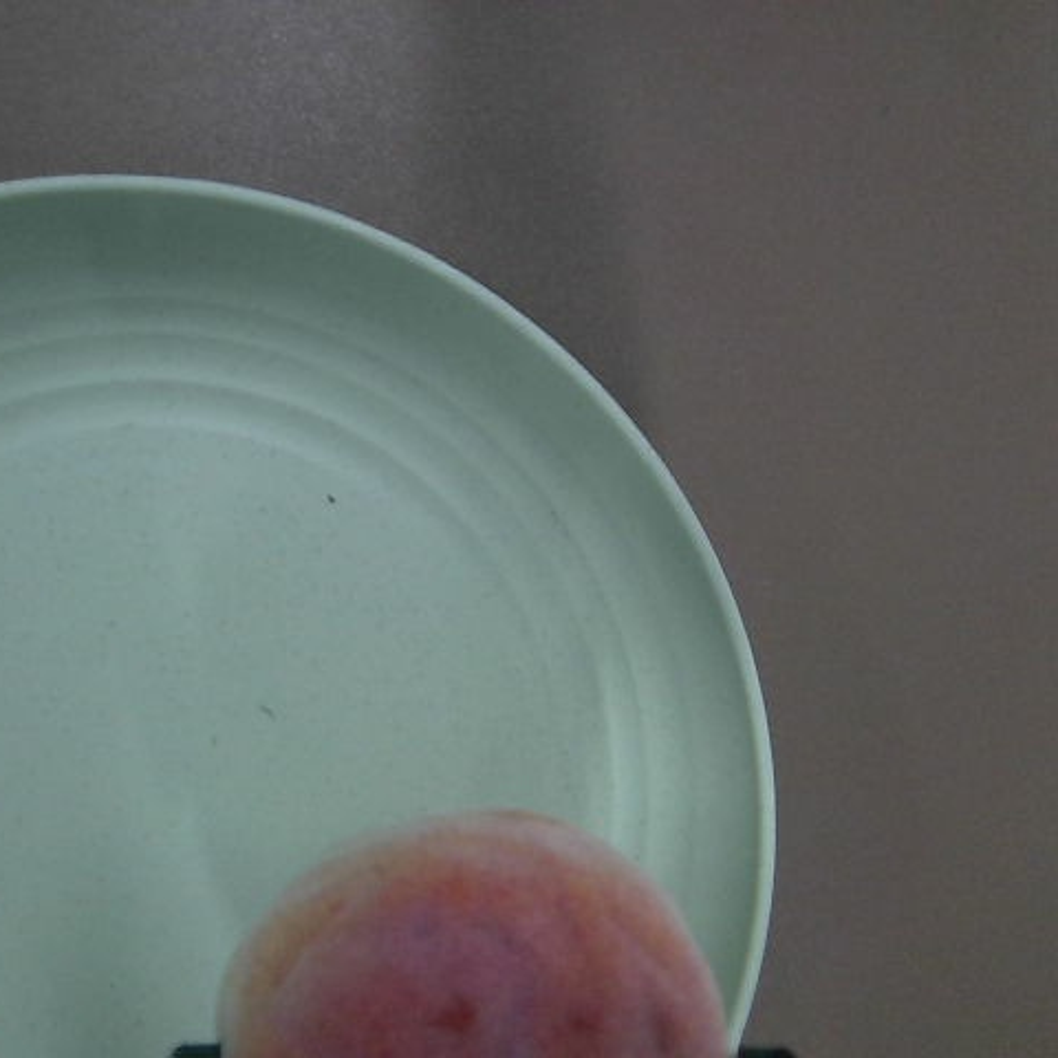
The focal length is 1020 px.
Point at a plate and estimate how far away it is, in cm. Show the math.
Location: (159, 541)
Endpoints: (230, 188), (230, 951)
Span in pixels = 951 - 188 = 763 px
True span: about 14.3 cm
Distance = focal length * true span / span in pixels = 1020 * 14.3 / 763 = 19.1 cm
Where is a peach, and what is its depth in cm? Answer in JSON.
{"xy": [477, 935], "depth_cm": 18.3}
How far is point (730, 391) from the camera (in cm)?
21.3
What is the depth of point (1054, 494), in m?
0.221
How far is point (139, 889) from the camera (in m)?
0.196
